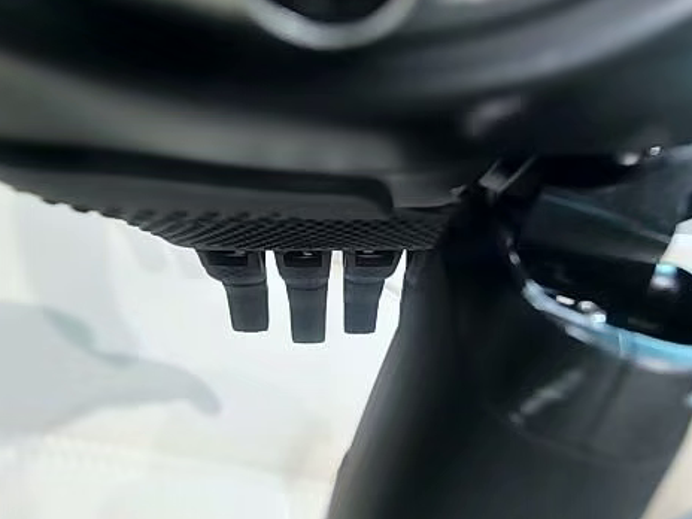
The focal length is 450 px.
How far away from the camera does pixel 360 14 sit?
0.049 m

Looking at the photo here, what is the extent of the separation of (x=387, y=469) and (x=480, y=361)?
0.028 m

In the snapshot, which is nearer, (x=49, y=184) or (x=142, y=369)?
(x=49, y=184)

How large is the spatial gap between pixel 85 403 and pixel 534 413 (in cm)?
21.3

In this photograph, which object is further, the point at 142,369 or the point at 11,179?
the point at 142,369

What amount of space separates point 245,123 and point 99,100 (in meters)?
0.016

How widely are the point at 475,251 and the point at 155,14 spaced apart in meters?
0.046

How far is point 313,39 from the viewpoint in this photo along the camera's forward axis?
0.164 ft

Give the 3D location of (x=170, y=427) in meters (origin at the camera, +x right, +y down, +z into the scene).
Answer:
(-0.091, 0.087, 0.230)

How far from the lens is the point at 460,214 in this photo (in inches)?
2.63

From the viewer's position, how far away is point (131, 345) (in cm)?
22.4

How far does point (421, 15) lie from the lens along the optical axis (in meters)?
0.049

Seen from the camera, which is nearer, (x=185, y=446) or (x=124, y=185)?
(x=124, y=185)

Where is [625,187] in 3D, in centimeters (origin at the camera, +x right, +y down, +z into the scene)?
(3.7, -0.9, 6.0)

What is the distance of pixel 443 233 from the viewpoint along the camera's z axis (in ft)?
0.230

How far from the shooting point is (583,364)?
5.5 centimetres

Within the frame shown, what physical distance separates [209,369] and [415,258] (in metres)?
0.187

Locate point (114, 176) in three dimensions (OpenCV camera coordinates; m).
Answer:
(-0.031, -0.011, 0.062)

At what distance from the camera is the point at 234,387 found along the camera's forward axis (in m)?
0.255

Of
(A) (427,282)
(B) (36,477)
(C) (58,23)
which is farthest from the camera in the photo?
(B) (36,477)

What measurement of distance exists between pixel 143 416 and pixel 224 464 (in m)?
0.053

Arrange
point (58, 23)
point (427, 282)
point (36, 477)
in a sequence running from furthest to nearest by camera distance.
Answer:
point (36, 477) > point (427, 282) > point (58, 23)

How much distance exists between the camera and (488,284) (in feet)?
0.197
